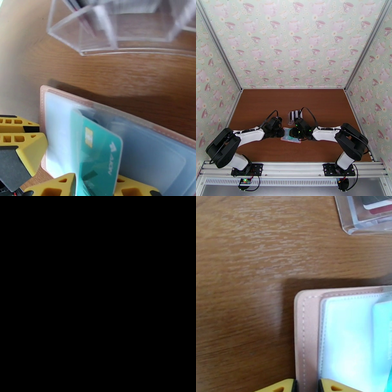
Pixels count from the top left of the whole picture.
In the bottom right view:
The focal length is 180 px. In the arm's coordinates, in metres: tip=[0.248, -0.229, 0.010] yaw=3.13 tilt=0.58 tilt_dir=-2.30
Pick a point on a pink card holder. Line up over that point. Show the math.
Pink card holder: pixel (307, 329)
Spot straight below the gripper: (313, 382)
Gap right in the picture ≈ -0.004 m
Gap up in the picture ≈ 0.031 m
Picture right, in the arm's axes = (cos(yaw), sin(yaw)) = (cos(3.13), sin(3.13)) = (-1.000, 0.012)
Picture up, in the arm's axes = (-sin(yaw), cos(yaw)) = (-0.012, -1.000)
Move = gap right × picture right + gap up × picture up = -0.004 × (-1.000, 0.012) + 0.031 × (-0.012, -1.000) = (0.004, -0.031) m
New position = tip + move = (0.248, -0.229) + (0.004, -0.031) = (0.252, -0.260) m
Length of the move = √(0.004² + (-0.031)²) = 0.031 m
Already lined up (within 0.02 m)? 0.031 ≥ 0.02, so no
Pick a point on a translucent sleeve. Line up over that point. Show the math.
Translucent sleeve: pixel (348, 343)
Spot straight below the gripper: (313, 382)
Gap right in the picture ≈ 0.019 m
Gap up in the picture ≈ 0.021 m
Picture right, in the arm's axes = (cos(yaw), sin(yaw)) = (cos(3.13), sin(3.13)) = (-1.000, 0.012)
Picture up, in the arm's axes = (-sin(yaw), cos(yaw)) = (-0.012, -1.000)
Move = gap right × picture right + gap up × picture up = 0.019 × (-1.000, 0.012) + 0.021 × (-0.012, -1.000) = (-0.019, -0.021) m
New position = tip + move = (0.248, -0.229) + (-0.019, -0.021) = (0.229, -0.250) m
Length of the move = √((-0.019)² + (-0.021)²) = 0.028 m
Already lined up (within 0.02 m)? 0.028 ≥ 0.02, so no
